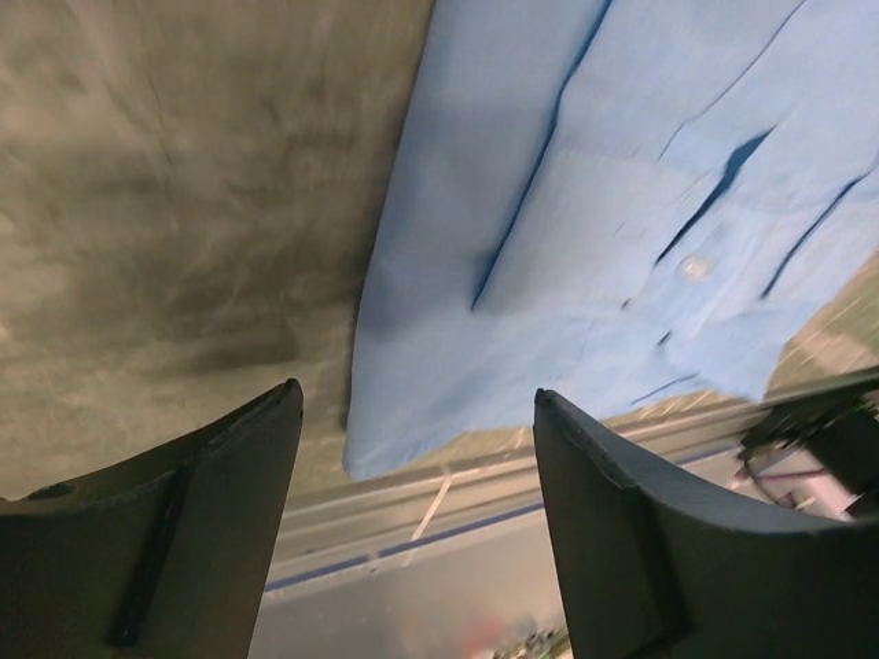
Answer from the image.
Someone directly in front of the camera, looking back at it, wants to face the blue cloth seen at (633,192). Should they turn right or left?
left
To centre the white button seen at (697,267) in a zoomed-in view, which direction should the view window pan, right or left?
right
